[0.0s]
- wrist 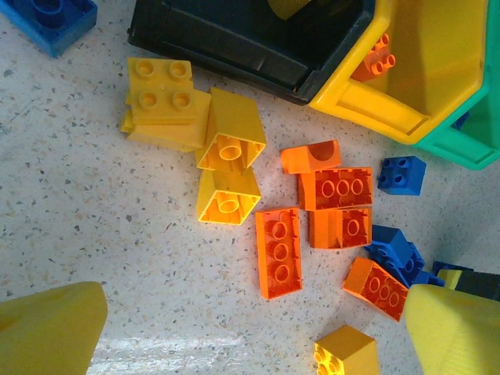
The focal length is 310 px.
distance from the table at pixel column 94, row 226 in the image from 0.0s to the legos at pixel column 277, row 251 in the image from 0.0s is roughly twelve centimetres
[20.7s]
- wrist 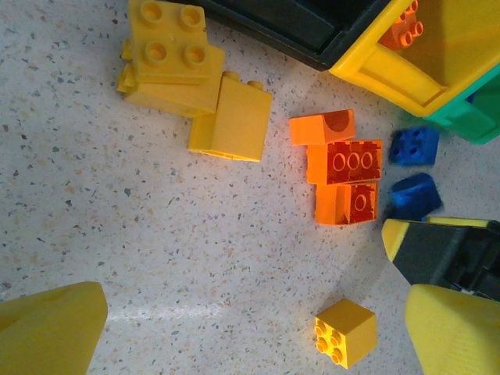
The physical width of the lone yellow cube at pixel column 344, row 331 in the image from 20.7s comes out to five centimetres.
